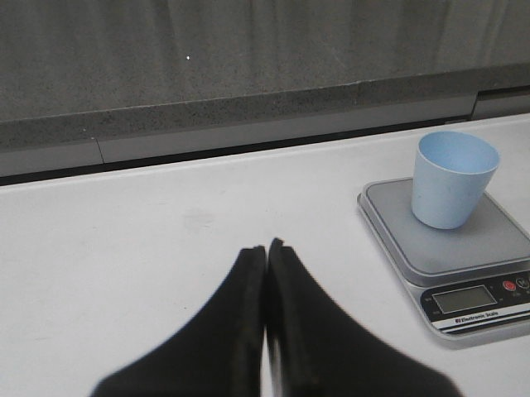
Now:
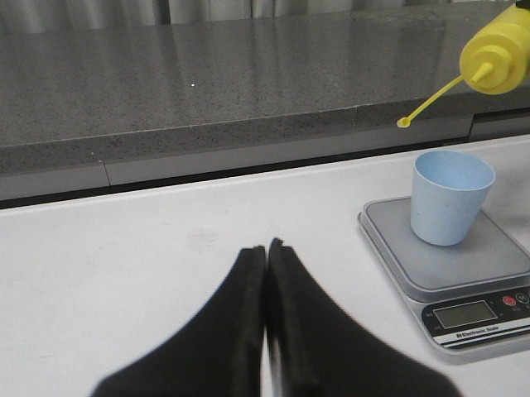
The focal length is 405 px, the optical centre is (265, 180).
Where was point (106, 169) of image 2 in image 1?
[99, 147]
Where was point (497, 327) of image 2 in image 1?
[496, 312]
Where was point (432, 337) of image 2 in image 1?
[431, 322]
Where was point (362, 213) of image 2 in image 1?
[362, 195]
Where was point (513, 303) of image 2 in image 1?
[513, 288]
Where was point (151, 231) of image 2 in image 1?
[146, 210]
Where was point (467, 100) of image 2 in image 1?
[472, 77]
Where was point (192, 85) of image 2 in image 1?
[187, 58]
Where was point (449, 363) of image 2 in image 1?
[447, 348]
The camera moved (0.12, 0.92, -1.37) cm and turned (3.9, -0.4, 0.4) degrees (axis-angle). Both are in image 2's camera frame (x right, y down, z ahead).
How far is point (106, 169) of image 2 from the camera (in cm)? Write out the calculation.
Match in image 1: (99, 147)
Lens distortion: small
With the camera's turn undone = (99, 147) rotated by (-3.9, 0.4, -0.4) degrees = (103, 176)
Parallax in y = 176 − 169 = 7 px, too small to triangulate
Depth by eye ≈ 58.3 cm
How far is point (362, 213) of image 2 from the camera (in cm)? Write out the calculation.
Match in image 1: (362, 195)
Lens distortion: small
With the camera's turn undone = (362, 195) rotated by (-3.9, 0.4, -0.4) degrees = (366, 222)
Parallax in y = 222 − 213 = 9 px, too small to triangulate
Depth by eye ≈ 50.0 cm
